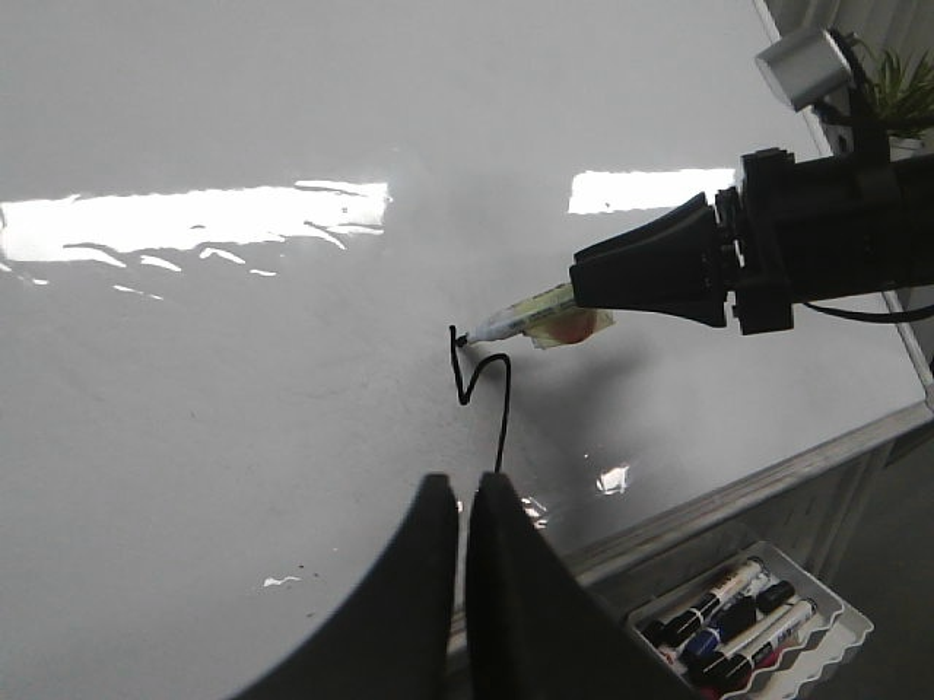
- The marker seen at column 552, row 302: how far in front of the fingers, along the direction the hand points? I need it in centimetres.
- 24.3 cm.
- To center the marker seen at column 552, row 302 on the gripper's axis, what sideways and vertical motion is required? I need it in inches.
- 1.8 in right / 1.8 in down.
